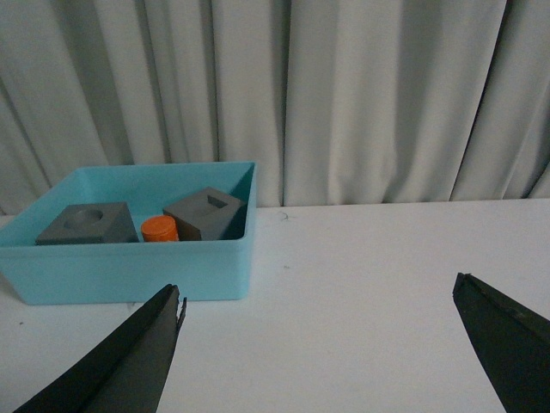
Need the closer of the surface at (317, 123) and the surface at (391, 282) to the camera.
the surface at (391, 282)
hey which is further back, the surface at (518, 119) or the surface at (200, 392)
the surface at (518, 119)
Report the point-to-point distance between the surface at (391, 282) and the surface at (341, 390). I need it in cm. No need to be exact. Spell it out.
eighteen centimetres
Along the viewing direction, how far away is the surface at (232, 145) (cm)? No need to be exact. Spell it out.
fifty-eight centimetres
